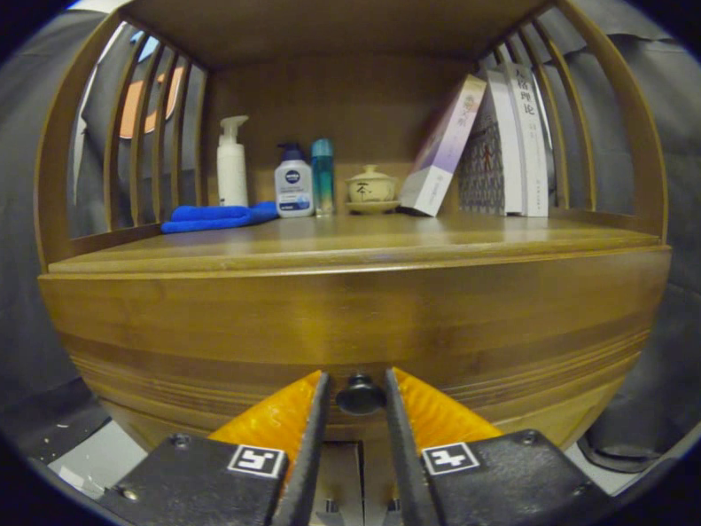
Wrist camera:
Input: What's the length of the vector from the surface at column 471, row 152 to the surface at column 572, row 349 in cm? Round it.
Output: Looks like 36 centimetres.
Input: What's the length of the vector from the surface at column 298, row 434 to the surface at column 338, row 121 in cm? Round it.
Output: Looks like 49 centimetres.
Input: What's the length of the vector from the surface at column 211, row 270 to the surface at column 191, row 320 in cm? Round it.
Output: Looks like 3 centimetres.
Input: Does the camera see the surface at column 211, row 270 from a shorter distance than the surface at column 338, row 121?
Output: Yes
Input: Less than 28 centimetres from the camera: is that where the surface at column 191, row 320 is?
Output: Yes
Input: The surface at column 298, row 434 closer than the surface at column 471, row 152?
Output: Yes
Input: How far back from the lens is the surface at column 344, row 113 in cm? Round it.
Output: That's 43 centimetres.
